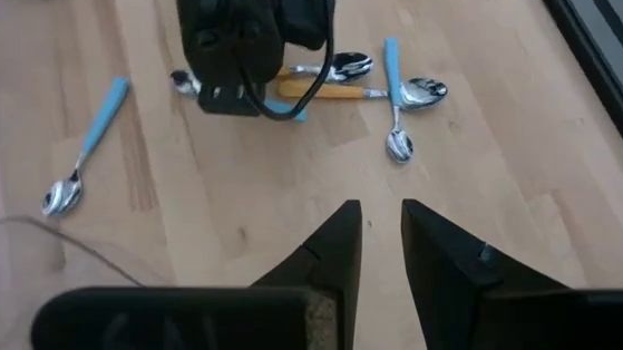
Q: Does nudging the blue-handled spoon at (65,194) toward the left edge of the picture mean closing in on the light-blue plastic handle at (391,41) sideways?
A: No
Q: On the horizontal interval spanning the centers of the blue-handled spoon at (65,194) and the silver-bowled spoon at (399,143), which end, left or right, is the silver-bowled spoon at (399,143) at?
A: Right
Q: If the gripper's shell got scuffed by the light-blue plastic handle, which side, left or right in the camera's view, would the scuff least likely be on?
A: Left
